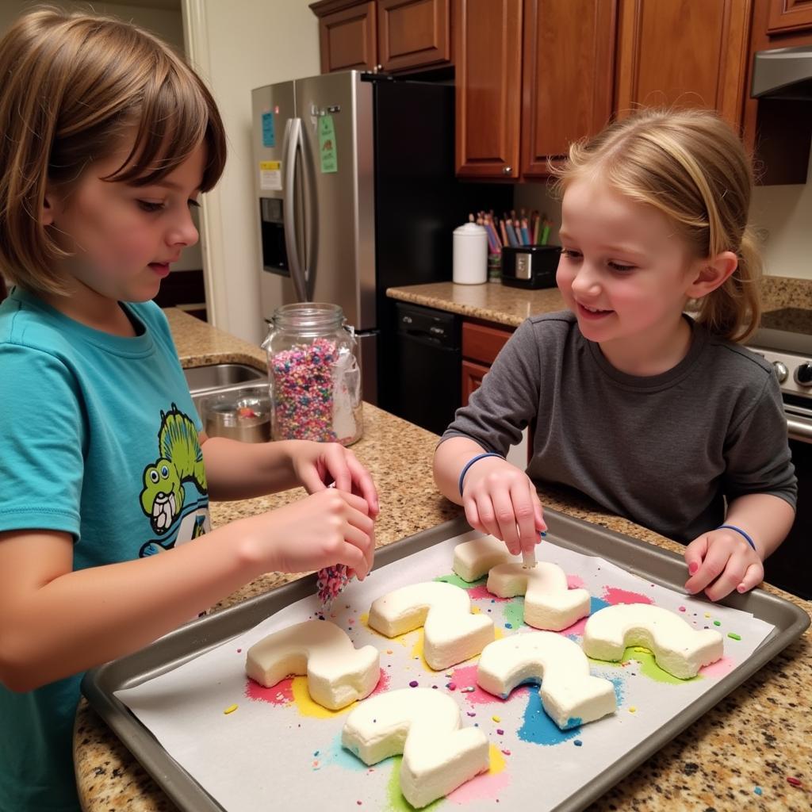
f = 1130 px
For a two-finger grasp, how wide is the pencil holder at 530,266, in cm?
Answer: The width of the pencil holder at 530,266 is 13 centimetres.
Looking at the picture, what's the actual width of the glass jar of sprinkles at 314,375, in cm?
Answer: The width of the glass jar of sprinkles at 314,375 is 13 centimetres.
Tell me the actual length of the white canister at 470,255. Report lengths in cm.
Answer: From one end to the other, the white canister at 470,255 is roughly 16 centimetres.
